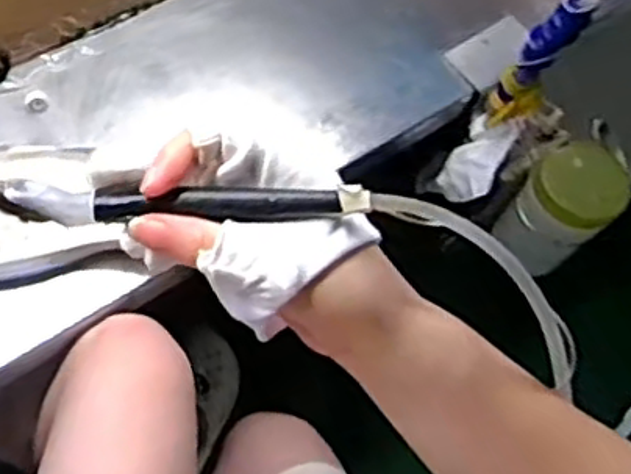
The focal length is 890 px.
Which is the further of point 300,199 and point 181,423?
point 181,423

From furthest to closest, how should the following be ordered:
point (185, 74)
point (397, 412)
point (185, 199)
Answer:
1. point (185, 74)
2. point (397, 412)
3. point (185, 199)

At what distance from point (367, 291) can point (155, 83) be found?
1.375 ft

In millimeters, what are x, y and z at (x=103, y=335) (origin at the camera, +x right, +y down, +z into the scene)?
(-150, 71, 633)

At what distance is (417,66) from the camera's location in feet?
2.659

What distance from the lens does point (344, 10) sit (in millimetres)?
814

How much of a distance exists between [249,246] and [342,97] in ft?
1.432

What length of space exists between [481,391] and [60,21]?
1.520 feet

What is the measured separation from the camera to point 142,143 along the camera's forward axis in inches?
28.07

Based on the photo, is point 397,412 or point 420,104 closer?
point 397,412

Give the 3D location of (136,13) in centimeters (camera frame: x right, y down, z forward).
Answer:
(-15.4, -19.5, 75.6)

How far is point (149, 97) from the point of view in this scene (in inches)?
28.75

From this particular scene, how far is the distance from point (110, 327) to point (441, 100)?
0.353 meters

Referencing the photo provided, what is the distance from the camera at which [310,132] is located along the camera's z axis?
75.2 centimetres

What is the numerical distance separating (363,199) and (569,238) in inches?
21.02

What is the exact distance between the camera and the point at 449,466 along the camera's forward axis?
16.89 inches

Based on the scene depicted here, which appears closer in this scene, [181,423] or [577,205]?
[181,423]

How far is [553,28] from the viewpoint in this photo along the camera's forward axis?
71.7 cm

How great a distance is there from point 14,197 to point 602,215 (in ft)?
1.987

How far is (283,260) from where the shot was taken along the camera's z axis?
1.175 feet

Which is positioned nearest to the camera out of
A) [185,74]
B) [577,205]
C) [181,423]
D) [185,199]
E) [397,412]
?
[185,199]

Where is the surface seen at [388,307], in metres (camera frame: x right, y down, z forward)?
(0.027, 0.027, 0.382)

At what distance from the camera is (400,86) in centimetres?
79.8
